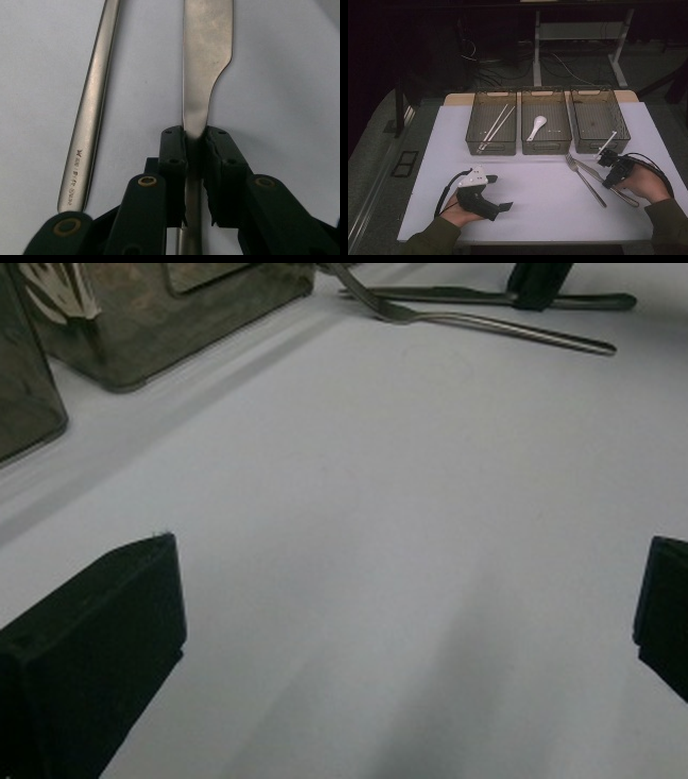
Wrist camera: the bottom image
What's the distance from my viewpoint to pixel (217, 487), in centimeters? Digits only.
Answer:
18
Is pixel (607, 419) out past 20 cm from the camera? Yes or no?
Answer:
yes
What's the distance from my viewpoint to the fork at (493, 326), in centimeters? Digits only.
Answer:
29
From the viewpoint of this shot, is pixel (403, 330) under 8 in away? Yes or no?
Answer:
no
